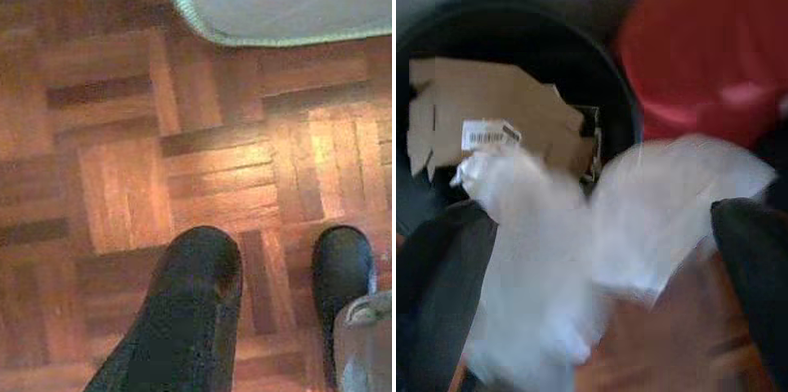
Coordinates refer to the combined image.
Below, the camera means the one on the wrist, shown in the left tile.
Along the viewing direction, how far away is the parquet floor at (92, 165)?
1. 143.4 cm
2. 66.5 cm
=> 2
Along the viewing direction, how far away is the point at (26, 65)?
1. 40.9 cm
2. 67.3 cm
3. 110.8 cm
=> 2
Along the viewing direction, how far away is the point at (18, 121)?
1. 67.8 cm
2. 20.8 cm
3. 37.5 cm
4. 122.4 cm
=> 1
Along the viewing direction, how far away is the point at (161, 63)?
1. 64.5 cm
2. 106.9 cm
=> 1
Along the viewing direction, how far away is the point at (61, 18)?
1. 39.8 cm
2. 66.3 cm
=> 2
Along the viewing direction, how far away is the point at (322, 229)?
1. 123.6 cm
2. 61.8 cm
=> 2
